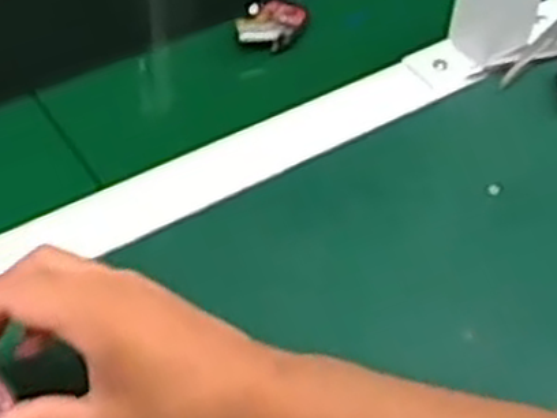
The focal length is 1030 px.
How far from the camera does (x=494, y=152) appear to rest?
60.9cm

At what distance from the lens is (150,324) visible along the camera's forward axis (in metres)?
0.43

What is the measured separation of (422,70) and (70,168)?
67.8cm

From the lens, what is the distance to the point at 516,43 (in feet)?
2.17

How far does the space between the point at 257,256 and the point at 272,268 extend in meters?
0.01

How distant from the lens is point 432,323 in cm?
56.8

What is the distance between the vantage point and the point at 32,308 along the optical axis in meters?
0.43

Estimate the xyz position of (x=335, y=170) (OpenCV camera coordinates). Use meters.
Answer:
(0.033, -0.023, 0.602)

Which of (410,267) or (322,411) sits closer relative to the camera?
(322,411)

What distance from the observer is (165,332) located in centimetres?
43.0

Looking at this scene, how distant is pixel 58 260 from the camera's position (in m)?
0.46

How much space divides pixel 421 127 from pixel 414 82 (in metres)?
0.04

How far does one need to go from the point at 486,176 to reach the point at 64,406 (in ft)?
0.93

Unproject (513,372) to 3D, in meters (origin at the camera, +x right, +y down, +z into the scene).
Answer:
(0.125, 0.086, 0.549)

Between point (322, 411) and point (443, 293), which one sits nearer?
point (322, 411)

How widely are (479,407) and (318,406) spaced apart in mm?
67

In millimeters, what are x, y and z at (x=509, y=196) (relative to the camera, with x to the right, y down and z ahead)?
(134, -7, 593)

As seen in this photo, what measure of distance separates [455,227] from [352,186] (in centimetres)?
6.4

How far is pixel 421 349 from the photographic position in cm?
56.7

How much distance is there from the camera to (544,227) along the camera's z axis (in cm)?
57.6
